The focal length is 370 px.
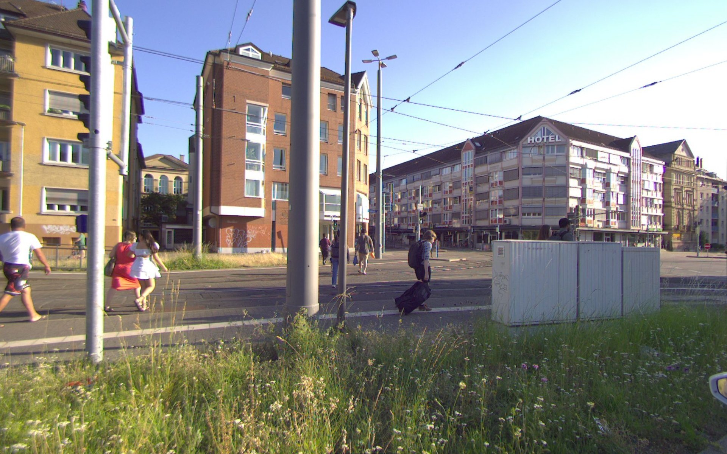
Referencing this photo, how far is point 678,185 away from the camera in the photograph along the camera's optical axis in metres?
76.0

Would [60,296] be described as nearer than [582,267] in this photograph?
No

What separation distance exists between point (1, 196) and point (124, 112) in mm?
37070

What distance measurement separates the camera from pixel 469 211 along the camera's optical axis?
68.0 meters

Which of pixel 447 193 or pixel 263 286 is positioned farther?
pixel 447 193

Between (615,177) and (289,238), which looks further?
(615,177)

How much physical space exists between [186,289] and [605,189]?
68950 mm

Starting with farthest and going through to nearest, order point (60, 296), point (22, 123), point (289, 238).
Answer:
1. point (22, 123)
2. point (60, 296)
3. point (289, 238)

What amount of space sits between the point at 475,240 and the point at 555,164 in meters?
18.1

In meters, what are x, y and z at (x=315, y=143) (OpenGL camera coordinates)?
(-0.59, 0.97, -4.35)

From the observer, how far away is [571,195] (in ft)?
189

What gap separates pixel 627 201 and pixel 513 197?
22376 mm

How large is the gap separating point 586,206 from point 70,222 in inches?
2625

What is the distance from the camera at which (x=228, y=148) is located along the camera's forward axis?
1285 inches

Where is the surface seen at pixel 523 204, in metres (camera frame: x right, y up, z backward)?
(24.36, 3.72, -57.86)

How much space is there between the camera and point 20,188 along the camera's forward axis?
83.2ft

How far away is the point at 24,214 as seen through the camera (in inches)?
1003

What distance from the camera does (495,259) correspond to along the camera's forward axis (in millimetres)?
5078

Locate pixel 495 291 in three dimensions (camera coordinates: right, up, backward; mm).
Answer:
(1750, -803, -5064)

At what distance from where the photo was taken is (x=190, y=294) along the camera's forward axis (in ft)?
28.1

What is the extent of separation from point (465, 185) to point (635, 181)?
29.4 m

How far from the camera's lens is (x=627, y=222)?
2537 inches

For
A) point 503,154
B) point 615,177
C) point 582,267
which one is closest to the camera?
point 582,267
